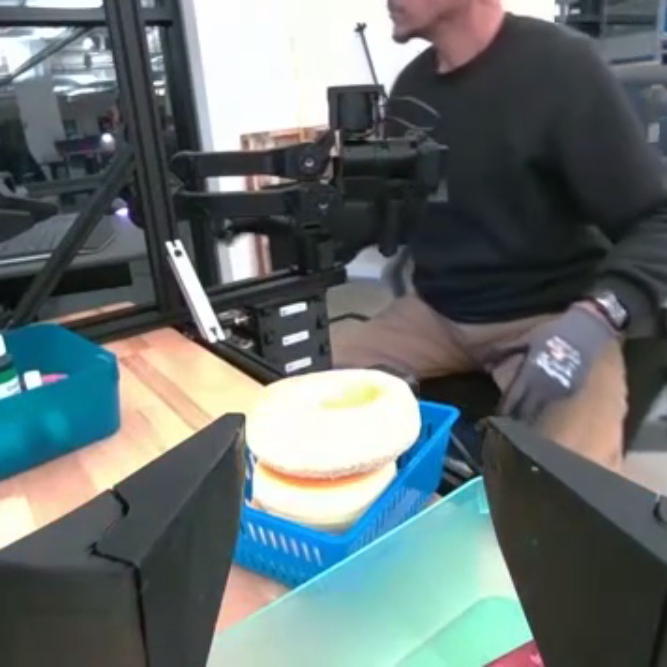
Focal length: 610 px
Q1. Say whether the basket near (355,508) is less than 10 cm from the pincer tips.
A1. Nope.

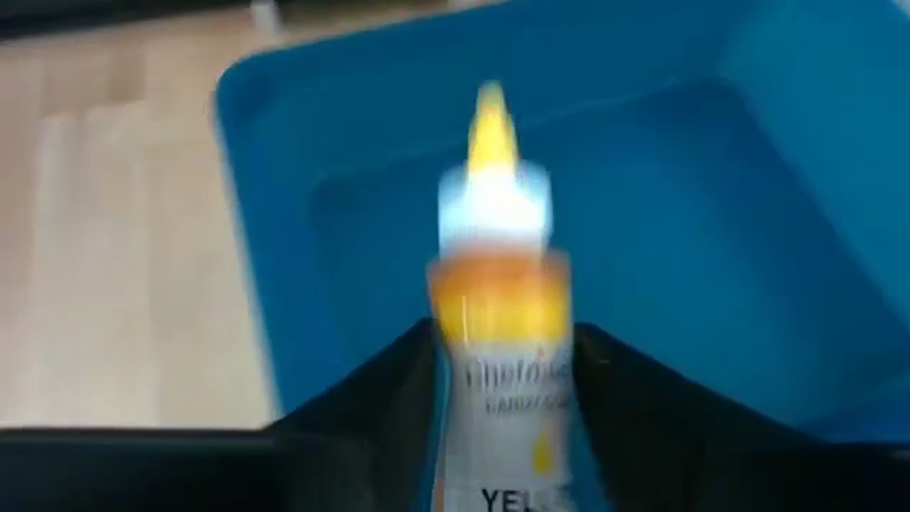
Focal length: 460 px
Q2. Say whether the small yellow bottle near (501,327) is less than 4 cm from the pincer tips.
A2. Yep.

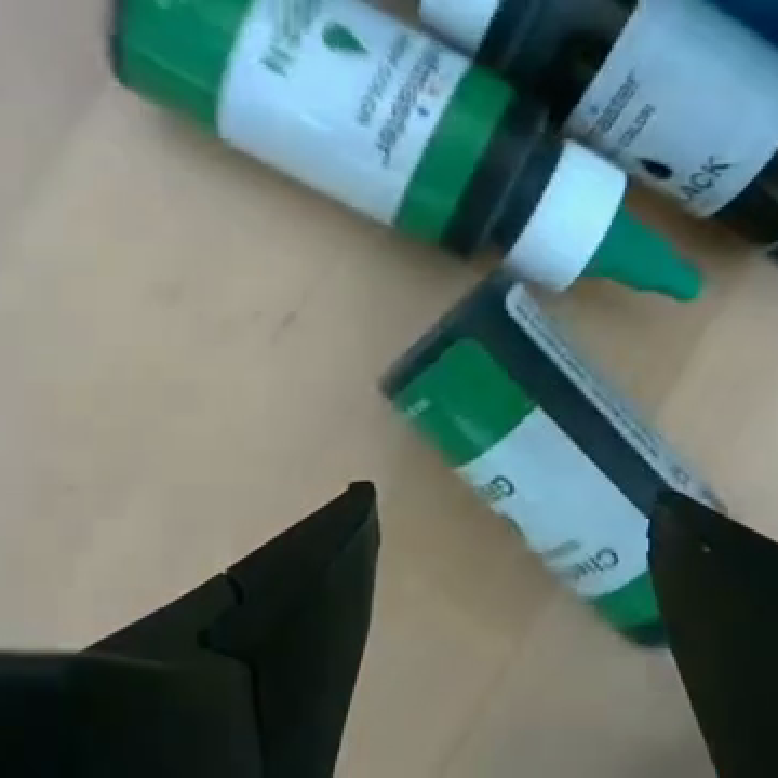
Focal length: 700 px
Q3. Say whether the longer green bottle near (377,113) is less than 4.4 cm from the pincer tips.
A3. Nope.

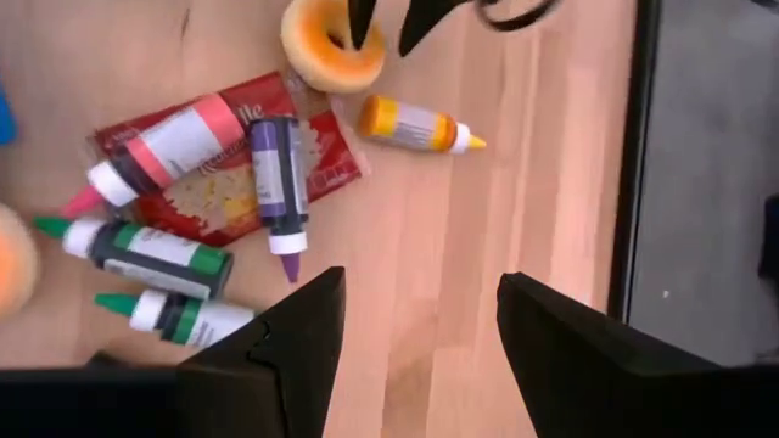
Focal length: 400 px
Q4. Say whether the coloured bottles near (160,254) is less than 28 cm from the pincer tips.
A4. Yep.

